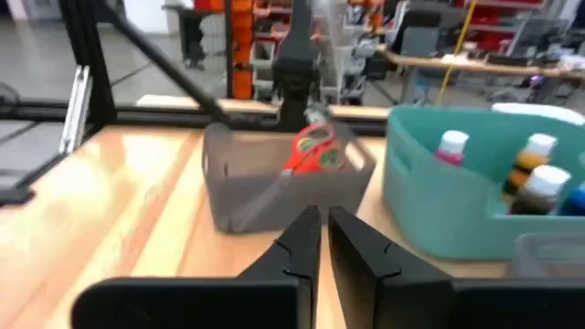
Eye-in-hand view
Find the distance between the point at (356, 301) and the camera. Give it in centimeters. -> 7
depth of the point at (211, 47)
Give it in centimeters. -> 251
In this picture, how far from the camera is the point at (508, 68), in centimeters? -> 204
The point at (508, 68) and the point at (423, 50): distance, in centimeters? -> 63
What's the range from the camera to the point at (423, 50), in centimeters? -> 200
